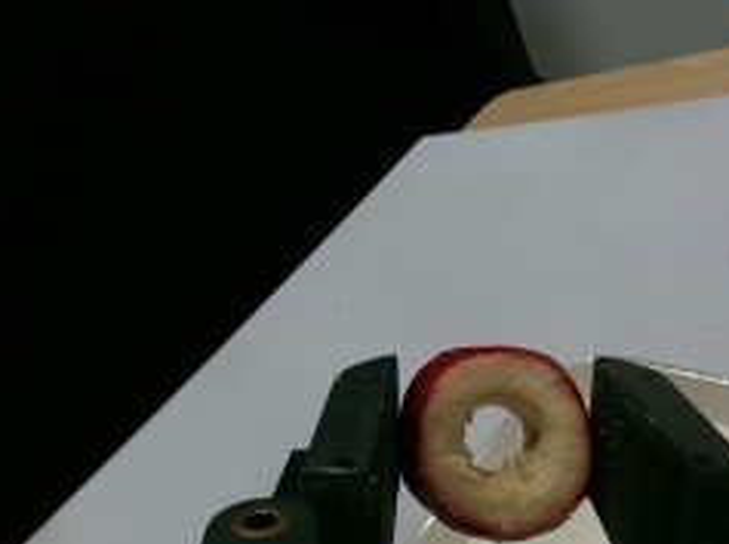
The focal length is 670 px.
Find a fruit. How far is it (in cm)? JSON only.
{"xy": [509, 502], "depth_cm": 8.2}
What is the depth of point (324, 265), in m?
0.537
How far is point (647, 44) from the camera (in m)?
1.520
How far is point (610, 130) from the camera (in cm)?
43.2
